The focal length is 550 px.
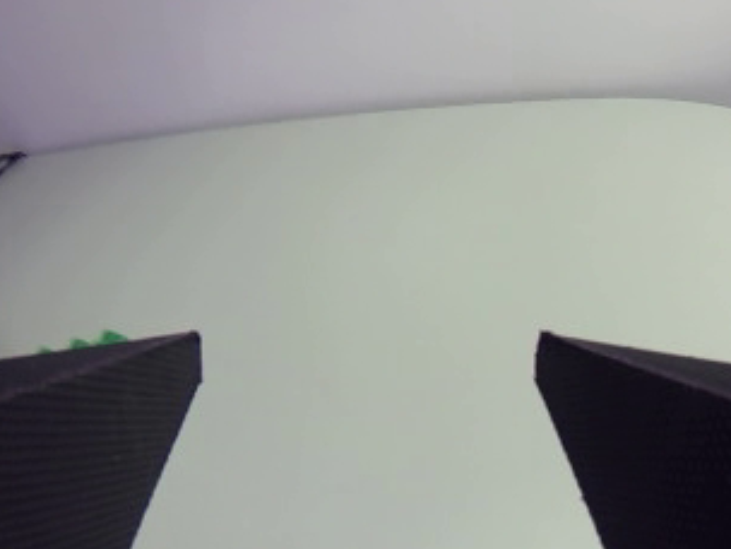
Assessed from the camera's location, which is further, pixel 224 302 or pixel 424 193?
pixel 424 193

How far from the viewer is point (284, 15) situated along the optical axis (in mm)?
721

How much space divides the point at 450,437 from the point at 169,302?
0.317 metres

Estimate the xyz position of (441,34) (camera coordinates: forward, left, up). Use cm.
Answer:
(70.3, -10.5, 32.9)

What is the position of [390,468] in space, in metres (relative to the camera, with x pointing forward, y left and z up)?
(0.349, -0.016, -0.129)

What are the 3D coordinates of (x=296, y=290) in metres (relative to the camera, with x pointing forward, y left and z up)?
(0.509, 0.064, -0.015)

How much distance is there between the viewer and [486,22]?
677mm

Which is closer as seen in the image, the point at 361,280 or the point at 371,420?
the point at 371,420

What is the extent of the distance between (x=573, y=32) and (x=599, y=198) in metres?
0.289

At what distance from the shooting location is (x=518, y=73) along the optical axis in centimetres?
71.8

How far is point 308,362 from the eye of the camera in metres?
0.436

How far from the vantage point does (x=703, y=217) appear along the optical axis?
463mm

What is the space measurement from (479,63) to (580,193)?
0.290 meters

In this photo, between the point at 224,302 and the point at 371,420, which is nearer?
the point at 371,420

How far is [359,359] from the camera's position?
0.430 meters

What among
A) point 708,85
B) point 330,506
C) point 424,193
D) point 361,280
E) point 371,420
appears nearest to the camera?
point 330,506

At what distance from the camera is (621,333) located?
0.390m

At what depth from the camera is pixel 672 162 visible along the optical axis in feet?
1.781

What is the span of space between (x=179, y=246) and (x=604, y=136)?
20.69 inches

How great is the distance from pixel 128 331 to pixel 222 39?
48.7 centimetres

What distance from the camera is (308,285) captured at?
51.1cm

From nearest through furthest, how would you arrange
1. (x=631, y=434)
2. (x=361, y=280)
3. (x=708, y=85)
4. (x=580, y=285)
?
(x=631, y=434) → (x=580, y=285) → (x=361, y=280) → (x=708, y=85)

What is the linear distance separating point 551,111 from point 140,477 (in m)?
0.709
